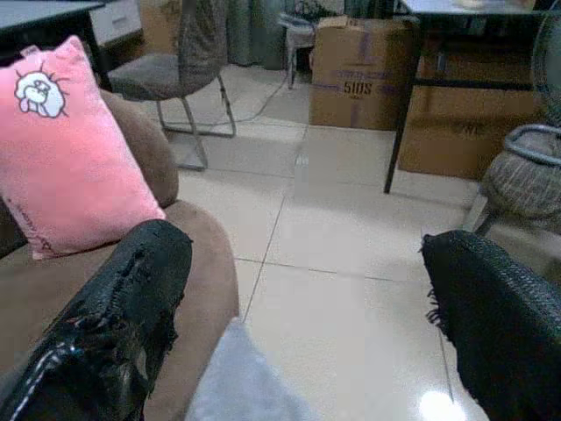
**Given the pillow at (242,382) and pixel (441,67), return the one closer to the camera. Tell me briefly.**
Of the pillow at (242,382) and pixel (441,67), the shallower in depth is the pillow at (242,382).

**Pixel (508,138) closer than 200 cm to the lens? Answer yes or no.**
Yes.

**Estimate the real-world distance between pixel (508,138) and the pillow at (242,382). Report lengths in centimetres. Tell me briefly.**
Taking depth into account, pixel (508,138) and the pillow at (242,382) are 97.1 cm apart.

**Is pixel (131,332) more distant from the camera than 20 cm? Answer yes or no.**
No.

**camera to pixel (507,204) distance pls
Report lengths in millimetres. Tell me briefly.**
The distance between the lens and pixel (507,204) is 953 mm.

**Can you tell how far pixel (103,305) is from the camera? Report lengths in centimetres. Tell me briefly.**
The z-distance from the camera to pixel (103,305) is 6.3 cm.

